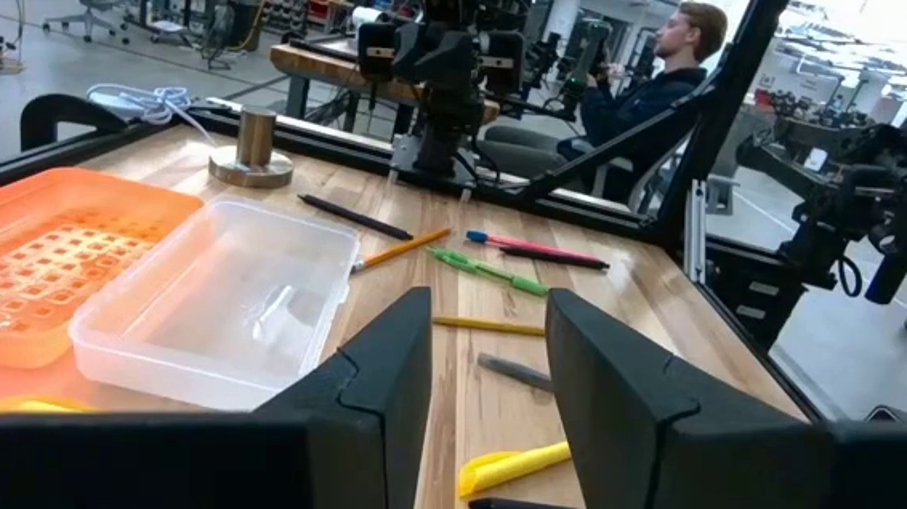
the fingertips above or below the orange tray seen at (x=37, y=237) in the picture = below
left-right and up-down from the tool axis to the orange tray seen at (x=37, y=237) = left 33.0 centimetres; down 9.0 centimetres
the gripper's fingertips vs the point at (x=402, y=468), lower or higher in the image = higher
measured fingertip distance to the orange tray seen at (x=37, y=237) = 43.8 centimetres
